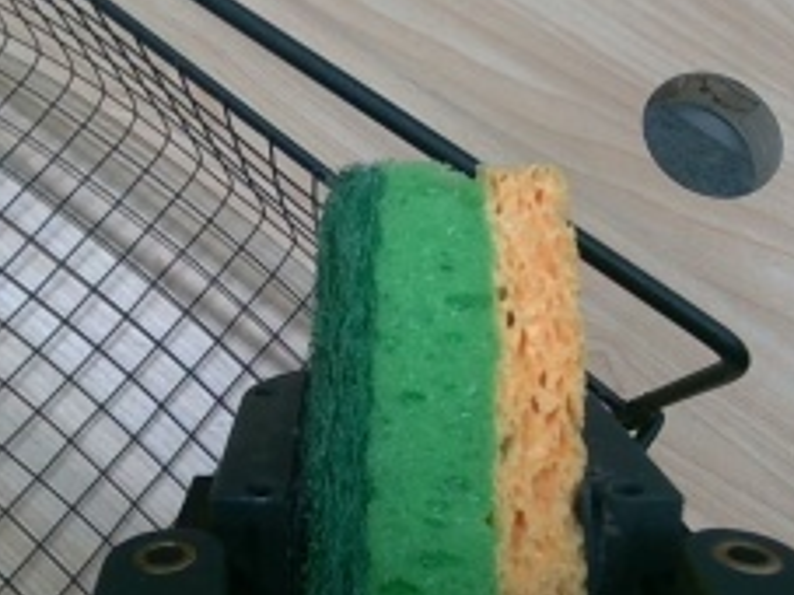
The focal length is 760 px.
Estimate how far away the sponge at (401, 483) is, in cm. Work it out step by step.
Actual span: about 2.6 cm
Endpoints: (306, 483), (575, 483)
Span in pixels = 575 - 306 = 269 px
Depth = focal length * actual span / span in pixels = 760 * 2.6 / 269 = 7.3 cm
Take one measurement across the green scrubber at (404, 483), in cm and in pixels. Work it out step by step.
Actual span: about 1.9 cm
Endpoints: (307, 481), (492, 485)
Span in pixels = sqrt((492 - 307)^2 + (485 - 481)^2) = 185 px
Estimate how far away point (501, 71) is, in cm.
26.1
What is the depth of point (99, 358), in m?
0.23
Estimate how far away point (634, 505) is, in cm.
7.5
